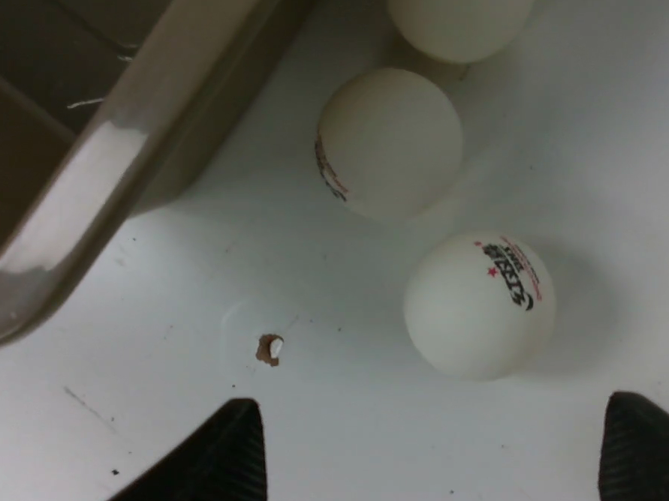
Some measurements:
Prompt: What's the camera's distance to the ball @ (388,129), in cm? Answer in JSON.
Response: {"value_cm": 16.7}

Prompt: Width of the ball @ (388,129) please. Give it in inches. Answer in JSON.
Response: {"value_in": 1.5}

